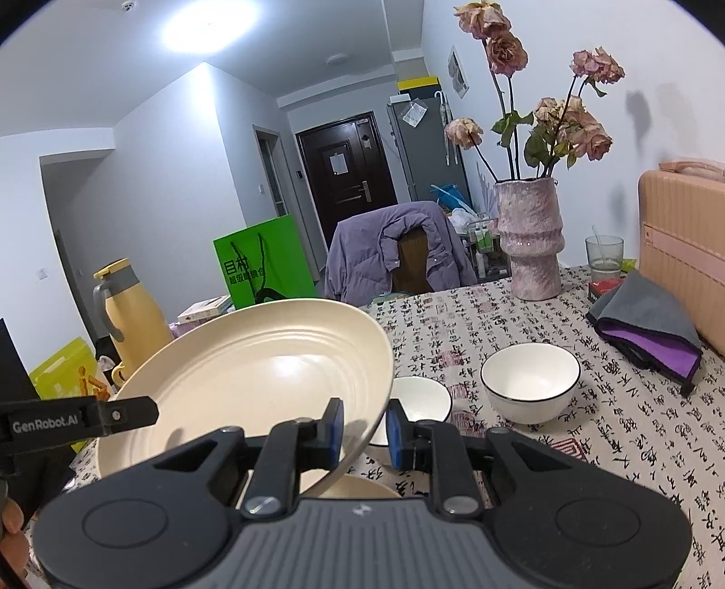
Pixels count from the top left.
Prompt: How far back from the lens is the vase at (530, 245)?
Response: roughly 0.58 m

Prompt: Estimate depth: the surface at (82, 260).
Response: roughly 3.14 m

Prompt: In the actual world, the surface at (313, 132) is how far from the vase at (530, 245)?
Response: roughly 4.88 m

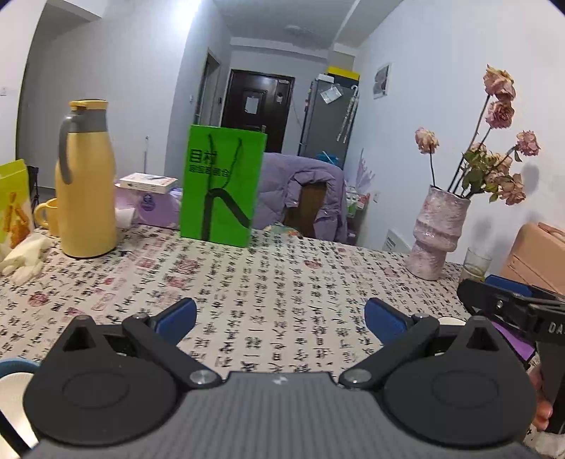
Prompt: How far back from the lens is the table at (282, 282)?
Response: roughly 0.53 m

Prompt: Estimate depth: the green bag at (222, 184).
Response: roughly 0.60 m

Prompt: In the actual world, the yellow jug at (86, 183) is how far from the table at (282, 282)?
Response: roughly 0.44 m

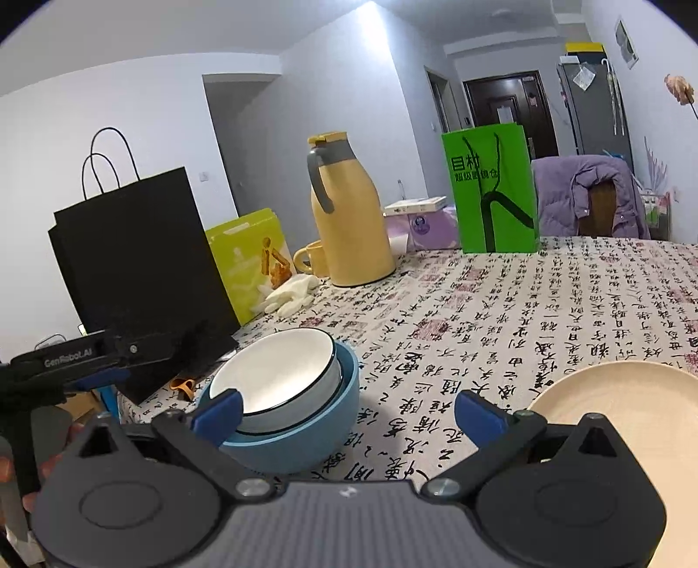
Prompt: How far back from the lens is the black paper bag at (135, 266)?
Response: roughly 0.44 m

Prompt: Estimate depth: the worktop at (544, 301).
Response: roughly 0.42 m

Prompt: In the actual world, the blue bowl at (305, 433) is how far from the cream plate at (619, 407)?
Response: roughly 0.25 m

